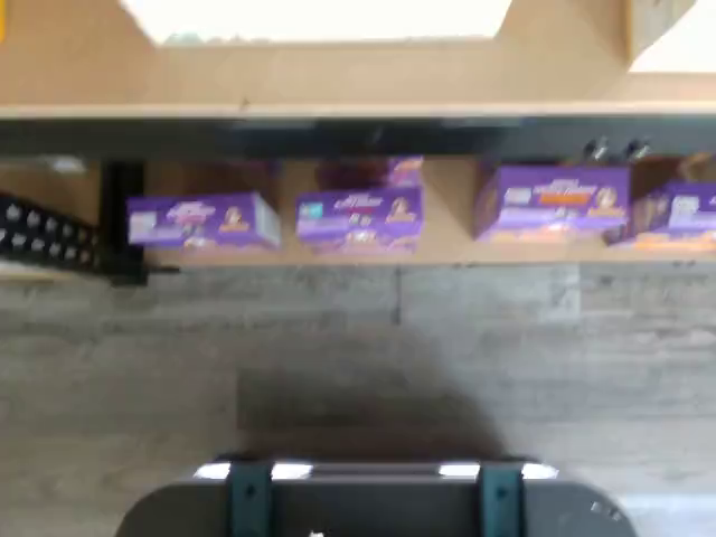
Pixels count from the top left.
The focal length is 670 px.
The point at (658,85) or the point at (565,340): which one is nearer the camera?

The point at (658,85) is closest.

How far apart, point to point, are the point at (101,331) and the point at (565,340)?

Approximately 27.6in.

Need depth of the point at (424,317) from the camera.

Maybe 40.1in.

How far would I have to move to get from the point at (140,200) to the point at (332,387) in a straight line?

Close to 16.4in.

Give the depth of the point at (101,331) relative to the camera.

Looks like 40.6in.

